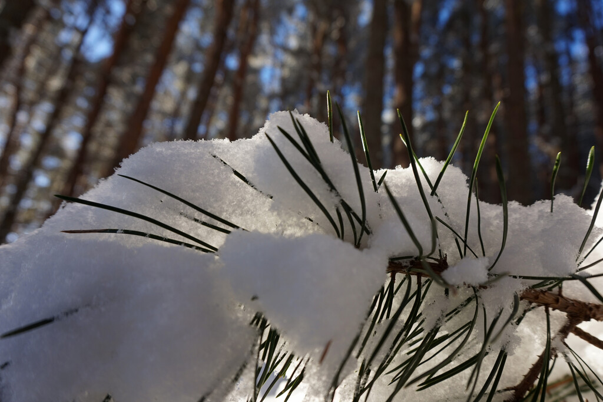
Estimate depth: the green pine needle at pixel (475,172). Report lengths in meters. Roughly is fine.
0.14 meters or so.
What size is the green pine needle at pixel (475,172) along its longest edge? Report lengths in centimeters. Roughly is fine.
close to 5 centimeters
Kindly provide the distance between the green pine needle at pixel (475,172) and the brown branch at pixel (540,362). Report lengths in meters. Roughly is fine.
I'd say 0.07 meters.
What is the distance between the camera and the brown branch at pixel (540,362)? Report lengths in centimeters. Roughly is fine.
It's about 15 centimeters away.
